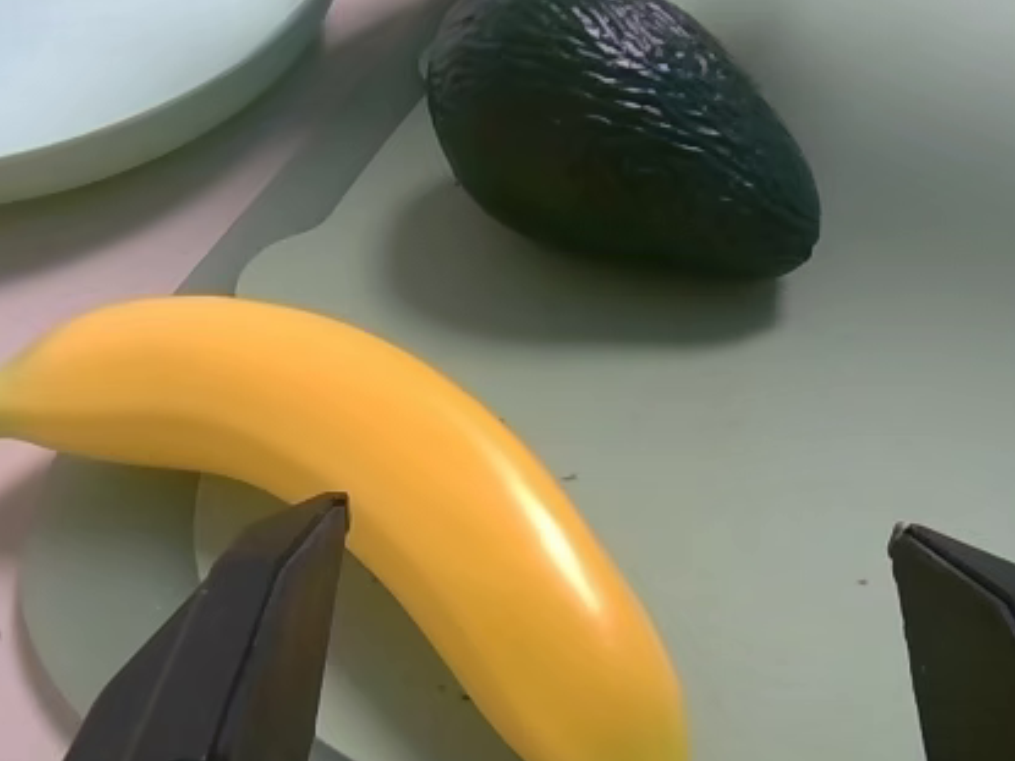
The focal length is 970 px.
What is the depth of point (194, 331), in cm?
18.4
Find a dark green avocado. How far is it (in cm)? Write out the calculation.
Pixel: (597, 121)
Opposite edges: (430, 82), (798, 149)
Apparent span = sqrt((798 - 430)^2 + (149 - 82)^2) = 374 px
Physical span: about 8.4 cm
Depth = focal length * physical span / apparent span = 970 * 8.4 / 374 = 21.8 cm
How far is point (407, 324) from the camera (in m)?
0.230
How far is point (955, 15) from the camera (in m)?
0.293
